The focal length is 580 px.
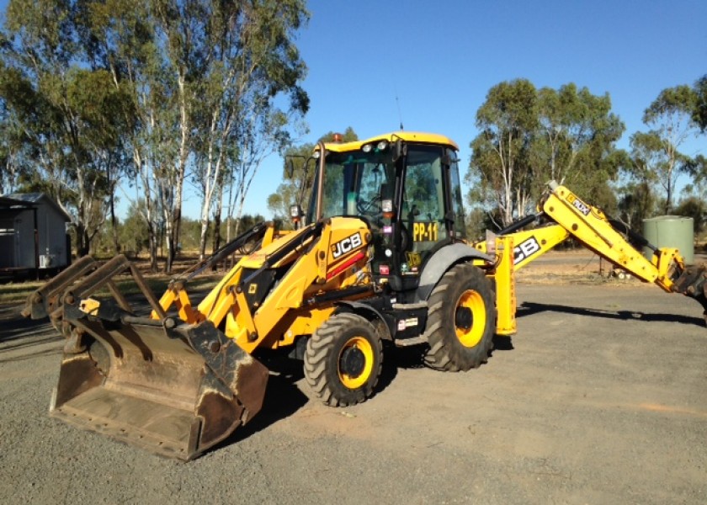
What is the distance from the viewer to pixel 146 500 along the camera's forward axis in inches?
152

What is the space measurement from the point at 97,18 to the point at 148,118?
17.5 feet

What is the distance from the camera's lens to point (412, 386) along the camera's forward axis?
644 centimetres

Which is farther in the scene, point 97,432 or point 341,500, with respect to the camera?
point 97,432

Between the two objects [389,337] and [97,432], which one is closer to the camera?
[97,432]

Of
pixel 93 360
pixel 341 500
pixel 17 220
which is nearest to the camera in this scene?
pixel 341 500

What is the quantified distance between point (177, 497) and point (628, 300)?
12.8 meters

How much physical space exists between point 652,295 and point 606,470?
12.2 m

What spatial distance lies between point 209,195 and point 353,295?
71.9 feet

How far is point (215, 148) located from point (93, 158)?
38.9 ft

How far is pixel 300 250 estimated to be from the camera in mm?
5836

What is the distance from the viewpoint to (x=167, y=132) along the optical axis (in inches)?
984

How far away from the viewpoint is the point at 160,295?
55.9 feet

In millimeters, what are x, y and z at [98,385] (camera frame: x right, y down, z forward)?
(-2485, 1294, 5625)

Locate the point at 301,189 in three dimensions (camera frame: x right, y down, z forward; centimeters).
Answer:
(-67, -81, 741)

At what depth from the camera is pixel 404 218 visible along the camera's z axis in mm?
6707

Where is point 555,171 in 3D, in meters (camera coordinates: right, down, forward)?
(15.19, -6.10, 43.25)

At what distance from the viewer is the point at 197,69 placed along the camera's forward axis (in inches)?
1016

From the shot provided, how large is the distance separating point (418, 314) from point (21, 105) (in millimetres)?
29473

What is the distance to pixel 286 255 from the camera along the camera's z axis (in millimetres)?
5703

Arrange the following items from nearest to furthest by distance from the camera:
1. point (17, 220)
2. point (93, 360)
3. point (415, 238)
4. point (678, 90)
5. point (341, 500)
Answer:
point (341, 500), point (93, 360), point (415, 238), point (17, 220), point (678, 90)

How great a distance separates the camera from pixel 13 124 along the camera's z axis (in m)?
31.0

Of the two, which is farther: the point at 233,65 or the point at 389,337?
the point at 233,65
